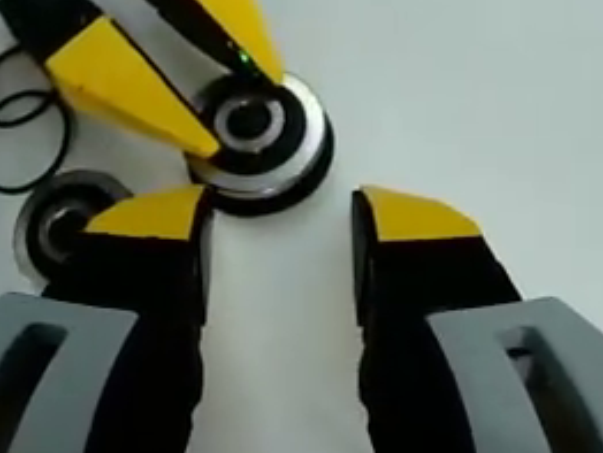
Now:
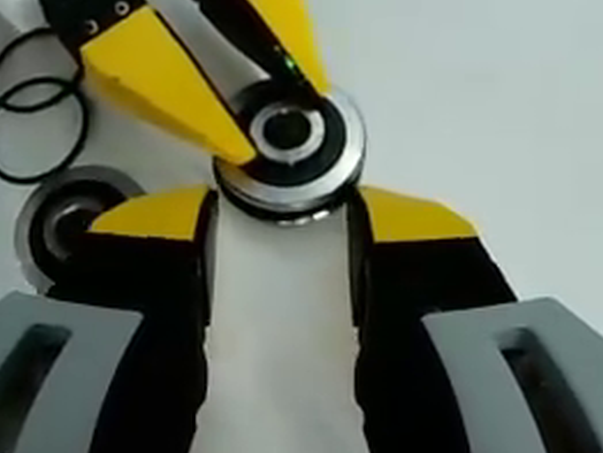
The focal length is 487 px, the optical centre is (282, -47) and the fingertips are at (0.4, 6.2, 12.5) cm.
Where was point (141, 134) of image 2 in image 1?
[120, 137]
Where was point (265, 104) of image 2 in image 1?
[227, 98]
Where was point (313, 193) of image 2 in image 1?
[280, 178]
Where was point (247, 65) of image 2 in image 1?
[208, 63]
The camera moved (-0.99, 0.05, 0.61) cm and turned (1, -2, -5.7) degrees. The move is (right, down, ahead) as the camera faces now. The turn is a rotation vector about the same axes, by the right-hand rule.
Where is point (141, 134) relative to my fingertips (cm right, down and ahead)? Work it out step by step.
Match in image 1: (120, 137)
Lens distortion: too large to triangulate
Estimated depth ≈ 14.7 cm
Right of the camera ≈ -4.6 cm
Down from the camera ≈ 5.9 cm
From the fingertips = (right, down, depth) - fingertips = (-4.6, 5.9, 14.7) - (0.4, 6.2, 12.5) = (-5.0, -0.3, 2.2) cm
Between the fingers? no
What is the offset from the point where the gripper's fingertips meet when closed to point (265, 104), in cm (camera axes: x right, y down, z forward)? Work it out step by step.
Match in image 1: (227, 98)
Lens distortion: small
Corrected for the turn = (227, 98) rotated by (-1, 2, 5.7) degrees = (229, 101)
Disparity in x = 229 - 265 = -36 px
Pixels from centre = 229 - 282 = -53 px
Depth = (focal length · move right - pixels from centre · move ahead) / disparity = (487 · (-0.99) - (-53) · 0.61) / (-36) = (-482.13 - (-32.33)) / (-36) = -449.8 / (-36) = 12.5 cm
Right of the camera = (x - centre x) · depth / focal length = (265 - 282) · 12.5 / 487 = -0.4 cm
Down from the camera = (y - centre y) · depth / focal length = (104 - (-47)) · 12.5 / 487 = 3.9 cm
From the fingertips = (right, down, depth) - fingertips = (-0.4, 3.9, 12.5) - (0.4, 6.2, 12.5) = (-0.8, -2.3, 0.0) cm
Between the fingers? no
